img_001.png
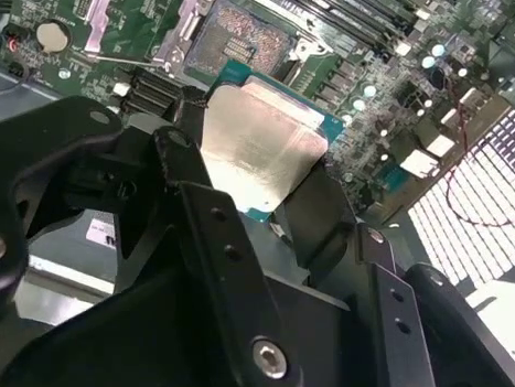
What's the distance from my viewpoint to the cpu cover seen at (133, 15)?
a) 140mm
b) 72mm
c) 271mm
c) 271mm
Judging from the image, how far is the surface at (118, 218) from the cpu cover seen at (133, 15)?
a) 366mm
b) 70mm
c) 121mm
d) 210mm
d) 210mm
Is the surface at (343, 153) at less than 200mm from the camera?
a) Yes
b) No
b) No
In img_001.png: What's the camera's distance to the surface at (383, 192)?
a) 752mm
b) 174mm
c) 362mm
c) 362mm
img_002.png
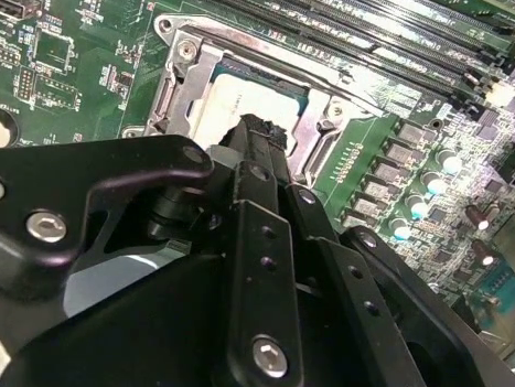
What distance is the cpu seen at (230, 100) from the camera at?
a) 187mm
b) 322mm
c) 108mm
a) 187mm
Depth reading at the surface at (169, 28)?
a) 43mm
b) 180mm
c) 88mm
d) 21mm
b) 180mm
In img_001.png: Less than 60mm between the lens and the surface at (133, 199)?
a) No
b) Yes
a) No
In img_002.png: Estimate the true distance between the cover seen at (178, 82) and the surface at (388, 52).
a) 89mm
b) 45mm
a) 89mm
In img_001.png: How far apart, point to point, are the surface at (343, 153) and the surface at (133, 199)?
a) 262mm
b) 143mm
a) 262mm
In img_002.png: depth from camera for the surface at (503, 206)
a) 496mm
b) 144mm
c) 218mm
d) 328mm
c) 218mm
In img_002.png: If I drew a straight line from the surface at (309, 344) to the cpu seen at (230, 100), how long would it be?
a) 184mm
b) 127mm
b) 127mm
